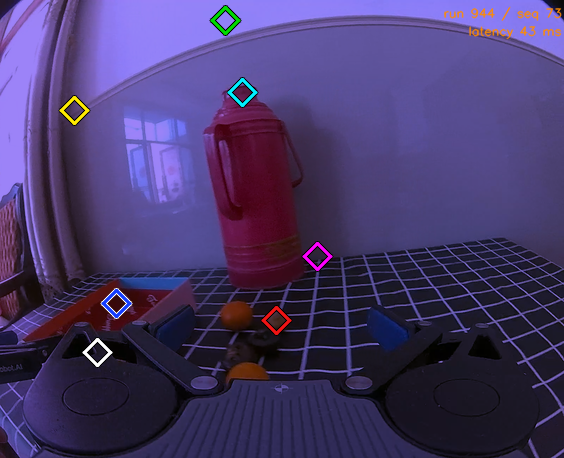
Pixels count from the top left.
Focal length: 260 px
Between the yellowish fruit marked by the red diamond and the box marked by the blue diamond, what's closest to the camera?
Comparing the yellowish fruit marked by the red diamond with the box marked by the blue diamond, the nearer to the camera is the yellowish fruit.
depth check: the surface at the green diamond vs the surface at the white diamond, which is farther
Out of the surface at the green diamond and the surface at the white diamond, the one further from the camera is the surface at the green diamond.
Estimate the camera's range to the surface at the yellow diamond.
The z-distance from the camera to the surface at the yellow diamond is 62.6 cm.
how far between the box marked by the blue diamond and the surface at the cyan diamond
From the box marked by the blue diamond to the surface at the cyan diamond it is 44.4 cm.
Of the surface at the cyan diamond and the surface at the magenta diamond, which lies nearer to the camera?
For the surface at the cyan diamond versus the surface at the magenta diamond, closer to the camera is the surface at the cyan diamond.
